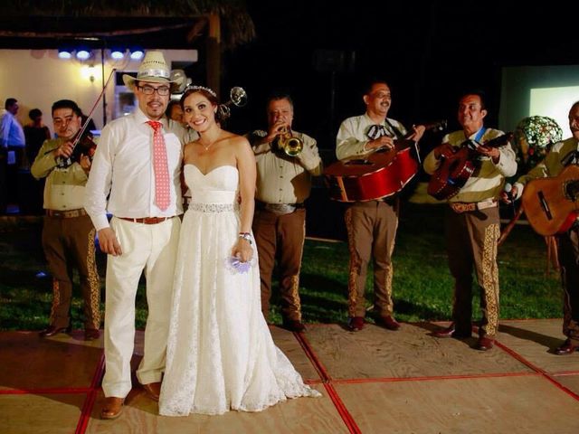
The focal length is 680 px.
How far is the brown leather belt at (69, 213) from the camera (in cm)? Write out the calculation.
Opposite edges: (45, 214), (86, 213)
Real size ≈ 35.2 cm
Size in pixels = √((86 − 45)² + (214 − 213)²) = 41 px
Distance from the camera = focal length × real size / size in pixels = 680 × 35.2 / 41 = 583.8 cm
